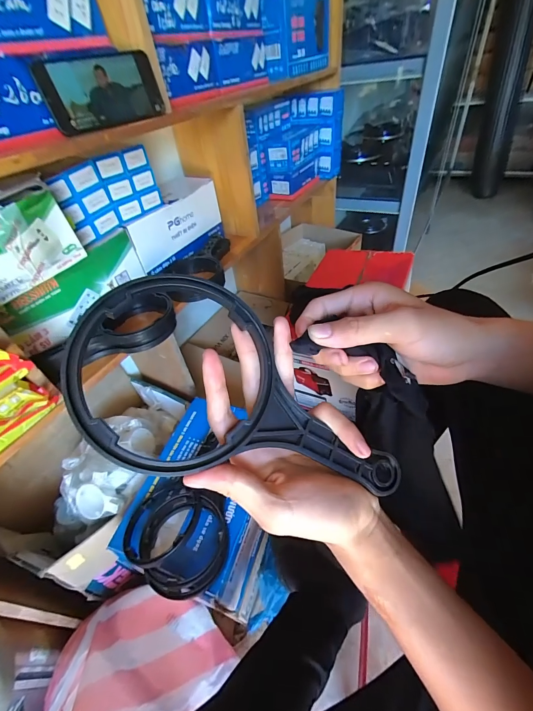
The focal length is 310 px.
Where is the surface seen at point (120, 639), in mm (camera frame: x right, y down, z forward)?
(-264, 514, 557)

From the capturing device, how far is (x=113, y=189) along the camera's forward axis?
0.56m

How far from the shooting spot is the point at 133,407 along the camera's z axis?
81.5 cm

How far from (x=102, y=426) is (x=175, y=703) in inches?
24.43

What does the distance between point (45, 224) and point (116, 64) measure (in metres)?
0.25

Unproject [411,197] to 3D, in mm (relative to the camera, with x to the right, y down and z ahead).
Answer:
(586, -638, 1246)

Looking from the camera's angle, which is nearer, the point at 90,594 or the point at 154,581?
the point at 154,581

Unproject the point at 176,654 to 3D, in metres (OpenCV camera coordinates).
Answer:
(-0.165, 0.546, 0.562)

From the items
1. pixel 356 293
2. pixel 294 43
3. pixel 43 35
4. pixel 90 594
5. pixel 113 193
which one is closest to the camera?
pixel 356 293

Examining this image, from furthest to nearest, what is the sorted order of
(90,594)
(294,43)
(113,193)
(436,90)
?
(436,90) → (294,43) → (90,594) → (113,193)

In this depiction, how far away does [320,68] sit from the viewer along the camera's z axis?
0.90 metres

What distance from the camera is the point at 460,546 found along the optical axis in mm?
399

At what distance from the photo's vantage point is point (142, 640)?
22.30 inches

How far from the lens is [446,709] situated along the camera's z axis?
0.630 ft

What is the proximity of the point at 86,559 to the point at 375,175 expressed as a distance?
4.899 feet

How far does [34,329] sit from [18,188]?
0.20m

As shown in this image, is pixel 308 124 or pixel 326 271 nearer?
pixel 326 271

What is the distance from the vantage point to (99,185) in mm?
529

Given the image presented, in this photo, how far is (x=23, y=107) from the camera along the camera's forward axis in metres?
0.40

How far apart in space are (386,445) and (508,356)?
4.55 inches

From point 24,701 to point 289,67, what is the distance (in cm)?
152.5

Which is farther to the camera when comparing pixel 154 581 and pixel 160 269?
pixel 160 269

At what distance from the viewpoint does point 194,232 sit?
0.74m
